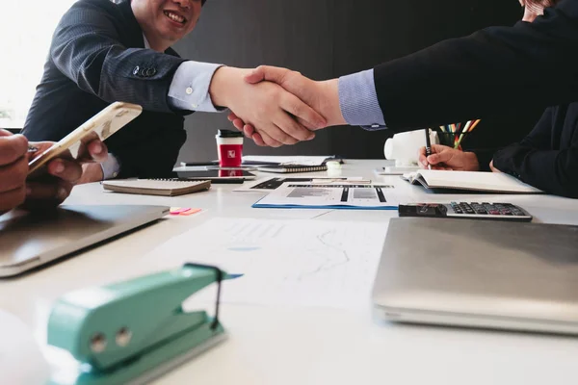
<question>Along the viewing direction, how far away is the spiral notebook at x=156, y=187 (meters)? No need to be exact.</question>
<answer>1.11 meters</answer>
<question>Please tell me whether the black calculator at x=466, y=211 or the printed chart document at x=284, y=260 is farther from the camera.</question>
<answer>The black calculator</answer>
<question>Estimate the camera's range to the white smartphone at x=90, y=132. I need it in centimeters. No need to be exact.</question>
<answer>75 centimeters</answer>
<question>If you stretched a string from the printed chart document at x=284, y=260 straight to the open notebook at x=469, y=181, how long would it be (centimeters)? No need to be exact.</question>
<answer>56 centimeters</answer>
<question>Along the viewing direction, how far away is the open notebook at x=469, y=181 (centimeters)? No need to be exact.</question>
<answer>113 centimeters</answer>
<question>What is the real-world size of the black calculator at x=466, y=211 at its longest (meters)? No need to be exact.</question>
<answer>0.18 meters</answer>
